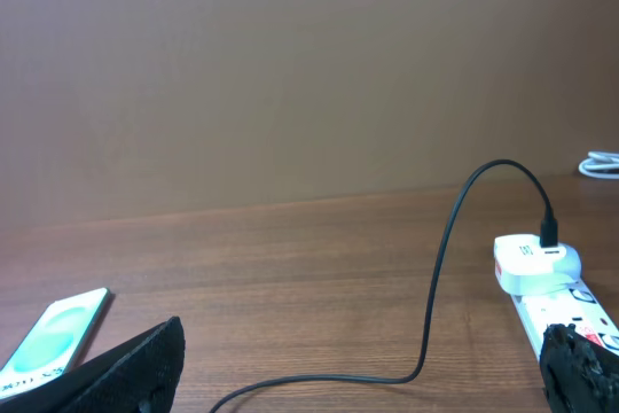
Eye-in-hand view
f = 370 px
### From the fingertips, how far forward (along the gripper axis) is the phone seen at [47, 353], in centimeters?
About 20.0 centimeters.

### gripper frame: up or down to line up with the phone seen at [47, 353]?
Down.

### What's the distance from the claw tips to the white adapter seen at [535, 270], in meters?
About 0.274 meters.

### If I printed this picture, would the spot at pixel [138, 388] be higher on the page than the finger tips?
No.

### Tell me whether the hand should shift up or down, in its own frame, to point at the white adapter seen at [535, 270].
Down.

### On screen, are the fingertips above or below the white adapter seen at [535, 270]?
Below.

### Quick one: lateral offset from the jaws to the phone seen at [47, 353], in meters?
Left: 0.318 meters.

